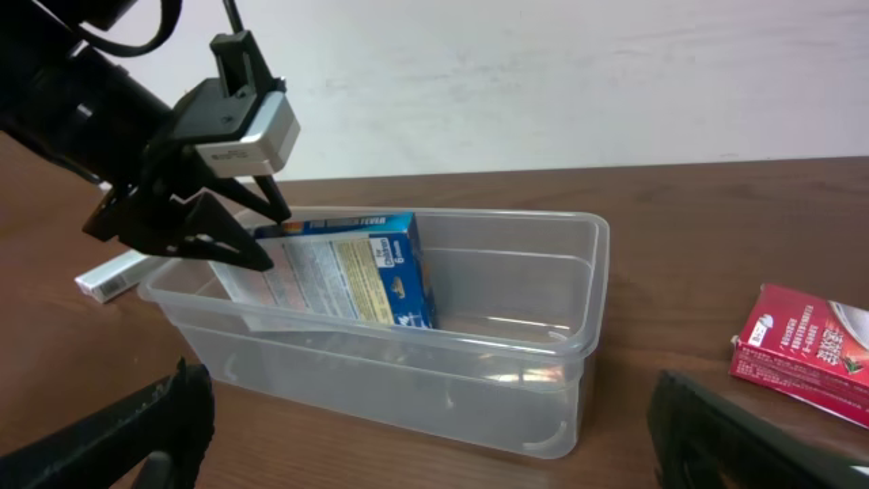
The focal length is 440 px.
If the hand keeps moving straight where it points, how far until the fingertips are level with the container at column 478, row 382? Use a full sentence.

Along where the gripper points, the separation between its tips and the container is 108 mm.

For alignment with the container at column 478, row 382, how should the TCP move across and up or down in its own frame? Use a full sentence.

To center the container at column 478, row 382 on the tool axis, the gripper moves 25 mm right and 91 mm down.

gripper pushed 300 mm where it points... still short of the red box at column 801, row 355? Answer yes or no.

no

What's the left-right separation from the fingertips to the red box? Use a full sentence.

The arm's lateral step to align the jaws with the red box is 208 mm right.

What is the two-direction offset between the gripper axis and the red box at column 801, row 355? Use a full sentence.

The alignment correction needed for the red box at column 801, row 355 in the tool frame is 208 mm right and 88 mm down.

